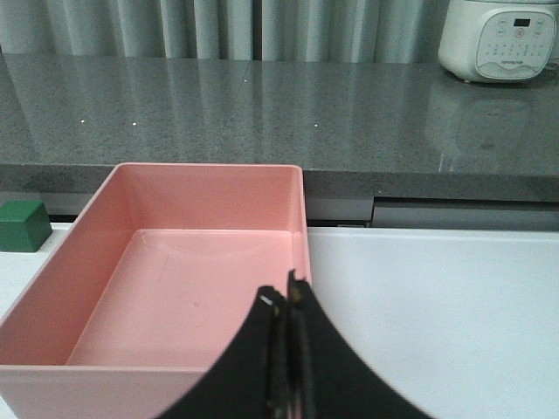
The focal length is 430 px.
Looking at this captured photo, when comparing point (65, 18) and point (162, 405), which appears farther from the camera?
point (65, 18)

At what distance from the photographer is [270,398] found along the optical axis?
6.8 cm

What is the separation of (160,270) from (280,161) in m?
0.21

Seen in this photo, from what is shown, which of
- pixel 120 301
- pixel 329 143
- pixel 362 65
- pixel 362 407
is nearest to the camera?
pixel 362 407

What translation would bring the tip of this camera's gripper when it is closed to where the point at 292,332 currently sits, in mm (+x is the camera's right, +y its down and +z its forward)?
(0, -3, -23)

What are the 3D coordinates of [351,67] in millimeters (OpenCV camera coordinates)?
(187, -329, 1077)

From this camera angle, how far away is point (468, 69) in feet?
3.04

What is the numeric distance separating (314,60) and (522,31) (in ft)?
1.56

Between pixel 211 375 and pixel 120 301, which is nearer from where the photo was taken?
pixel 211 375

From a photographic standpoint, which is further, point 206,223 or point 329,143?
point 329,143

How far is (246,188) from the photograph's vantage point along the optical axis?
572 mm

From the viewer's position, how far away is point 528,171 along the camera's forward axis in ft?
1.92

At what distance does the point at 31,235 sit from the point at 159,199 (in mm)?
164

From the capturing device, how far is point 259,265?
54.2cm

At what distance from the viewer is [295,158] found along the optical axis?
612 millimetres

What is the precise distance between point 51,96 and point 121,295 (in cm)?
51.4

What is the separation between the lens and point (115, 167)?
55.2 cm

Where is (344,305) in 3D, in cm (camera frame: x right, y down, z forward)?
(7.7, 12.0, 48.8)

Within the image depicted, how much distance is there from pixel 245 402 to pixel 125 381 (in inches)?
10.66

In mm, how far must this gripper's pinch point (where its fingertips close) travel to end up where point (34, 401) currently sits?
289

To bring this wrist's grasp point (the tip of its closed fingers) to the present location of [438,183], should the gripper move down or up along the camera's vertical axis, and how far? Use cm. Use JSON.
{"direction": "up", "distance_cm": 5.3}

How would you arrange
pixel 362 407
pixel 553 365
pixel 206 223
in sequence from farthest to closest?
pixel 206 223 → pixel 553 365 → pixel 362 407

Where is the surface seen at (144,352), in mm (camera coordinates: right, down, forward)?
(-130, 150, 426)

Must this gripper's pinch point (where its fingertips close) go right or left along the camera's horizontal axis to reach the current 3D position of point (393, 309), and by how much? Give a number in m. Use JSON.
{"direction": "right", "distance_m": 0.128}

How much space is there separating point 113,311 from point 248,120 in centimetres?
39.2

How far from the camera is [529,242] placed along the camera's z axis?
59.9 centimetres

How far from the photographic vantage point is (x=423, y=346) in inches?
17.32
